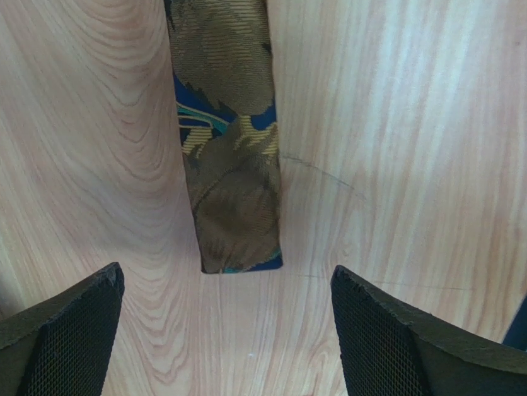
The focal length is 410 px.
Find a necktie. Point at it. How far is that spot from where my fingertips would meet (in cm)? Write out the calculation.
Where the fingertips would meet: at (226, 278), depth ≈ 14.9 cm
Necktie: at (215, 21), depth ≈ 11.7 cm
Forward = object depth - fingertip depth = 11.7 - 14.9 = -3.2 cm
Right of the fingertips ≈ -0.3 cm
Down from the fingertips ≈ -7.7 cm
Straight-line distance = sqrt(forward^2 + right^2 + down^2) = sqrt((-3.2)^2 + (-0.3)^2 + (-7.7)^2) = 8.3 cm
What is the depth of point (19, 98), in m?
0.151
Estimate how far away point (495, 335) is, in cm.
19.6
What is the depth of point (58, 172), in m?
0.167
